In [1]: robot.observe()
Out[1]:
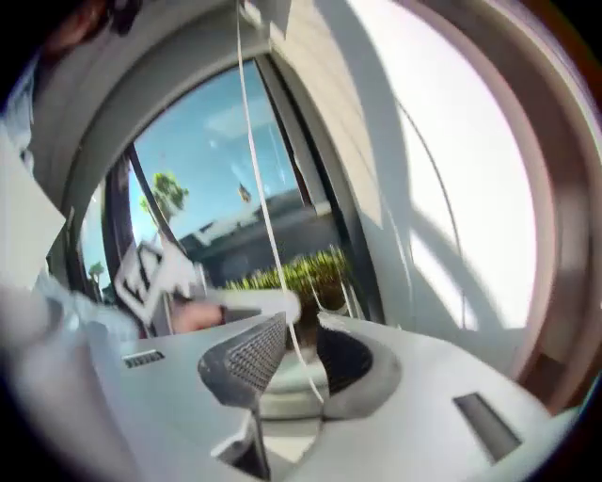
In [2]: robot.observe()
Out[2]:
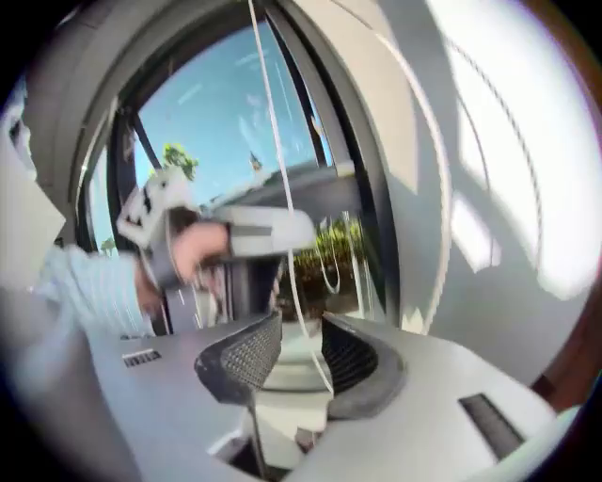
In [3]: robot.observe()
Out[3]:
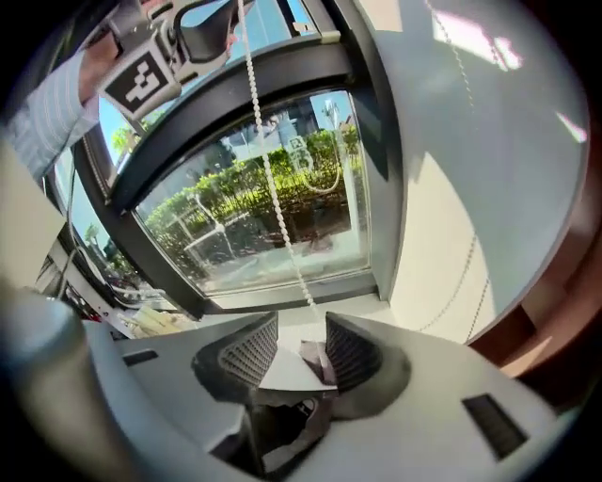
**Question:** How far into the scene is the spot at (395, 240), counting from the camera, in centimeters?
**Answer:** 29.4 cm

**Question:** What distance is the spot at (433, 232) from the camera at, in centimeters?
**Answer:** 17.6 cm

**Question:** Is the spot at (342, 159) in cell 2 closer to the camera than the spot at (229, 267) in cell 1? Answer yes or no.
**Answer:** yes

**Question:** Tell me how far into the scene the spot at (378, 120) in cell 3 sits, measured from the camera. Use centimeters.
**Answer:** 17.8 cm

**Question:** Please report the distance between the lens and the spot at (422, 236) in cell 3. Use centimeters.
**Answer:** 20.6 cm

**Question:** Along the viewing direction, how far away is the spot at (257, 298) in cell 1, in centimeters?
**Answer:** 12.5 cm

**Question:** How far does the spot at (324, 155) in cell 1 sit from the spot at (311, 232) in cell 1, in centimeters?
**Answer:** 16.3 cm

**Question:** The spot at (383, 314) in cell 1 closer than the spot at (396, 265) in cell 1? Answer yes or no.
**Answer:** no

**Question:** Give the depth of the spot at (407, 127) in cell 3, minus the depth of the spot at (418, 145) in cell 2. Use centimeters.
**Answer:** 4.3 cm

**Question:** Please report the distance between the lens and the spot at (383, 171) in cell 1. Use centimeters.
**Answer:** 14.2 cm

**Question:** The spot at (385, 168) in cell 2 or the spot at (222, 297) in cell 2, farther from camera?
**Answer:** the spot at (385, 168) in cell 2

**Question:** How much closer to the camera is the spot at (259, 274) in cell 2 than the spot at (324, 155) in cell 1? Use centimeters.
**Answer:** 11.7 cm

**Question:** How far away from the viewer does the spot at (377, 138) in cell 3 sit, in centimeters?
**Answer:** 20.7 cm

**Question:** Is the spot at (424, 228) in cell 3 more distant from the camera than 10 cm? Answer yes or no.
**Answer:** yes

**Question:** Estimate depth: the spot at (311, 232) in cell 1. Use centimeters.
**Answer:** 30.8 cm

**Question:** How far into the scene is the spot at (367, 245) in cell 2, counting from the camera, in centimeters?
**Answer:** 31.6 cm

